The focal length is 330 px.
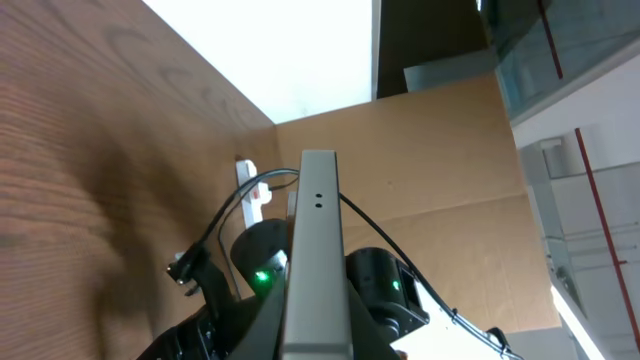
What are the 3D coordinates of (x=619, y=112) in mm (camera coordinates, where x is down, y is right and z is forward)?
(-442, 1929, 2092)

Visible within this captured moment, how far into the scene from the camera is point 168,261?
439 millimetres

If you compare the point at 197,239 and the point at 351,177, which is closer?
the point at 197,239

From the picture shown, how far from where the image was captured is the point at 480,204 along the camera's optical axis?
1.005 metres

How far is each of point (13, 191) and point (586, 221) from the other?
3.484 meters

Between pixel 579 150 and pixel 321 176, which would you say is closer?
pixel 321 176

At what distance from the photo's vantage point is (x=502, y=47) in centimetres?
297.9

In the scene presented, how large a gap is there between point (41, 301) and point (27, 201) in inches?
3.28

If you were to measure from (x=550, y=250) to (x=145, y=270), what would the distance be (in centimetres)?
338.8

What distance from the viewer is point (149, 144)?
0.444m

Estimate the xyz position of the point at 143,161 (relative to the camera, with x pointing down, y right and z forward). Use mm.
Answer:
(-25, -236, 425)

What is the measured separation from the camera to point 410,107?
1070mm

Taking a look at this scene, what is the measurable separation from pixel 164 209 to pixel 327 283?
1.427 feet

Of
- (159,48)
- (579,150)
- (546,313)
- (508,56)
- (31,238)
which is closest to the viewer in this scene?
(31,238)

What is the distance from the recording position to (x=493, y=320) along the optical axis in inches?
37.97

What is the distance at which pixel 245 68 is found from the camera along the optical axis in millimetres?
769

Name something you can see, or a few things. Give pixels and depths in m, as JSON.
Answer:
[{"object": "phone", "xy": [319, 230], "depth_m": 0.094}]

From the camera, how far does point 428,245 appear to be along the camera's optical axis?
1018 mm
